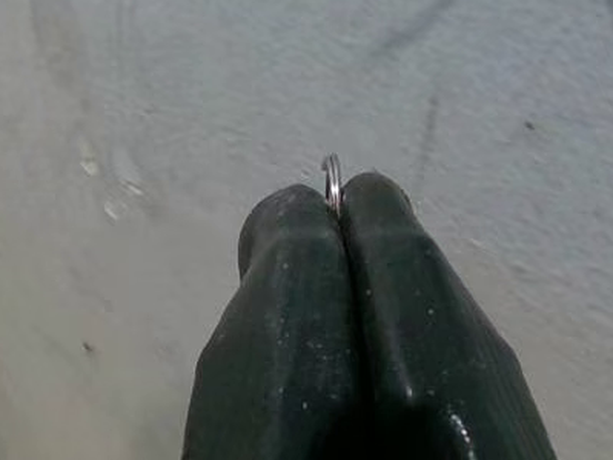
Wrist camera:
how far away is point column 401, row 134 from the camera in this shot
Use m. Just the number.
0.191
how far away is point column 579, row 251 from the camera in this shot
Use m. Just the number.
0.167
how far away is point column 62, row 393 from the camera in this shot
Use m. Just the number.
0.523
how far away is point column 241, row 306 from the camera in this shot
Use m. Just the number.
0.070
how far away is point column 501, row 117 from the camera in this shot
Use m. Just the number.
0.165
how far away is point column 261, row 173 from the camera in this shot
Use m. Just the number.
0.240
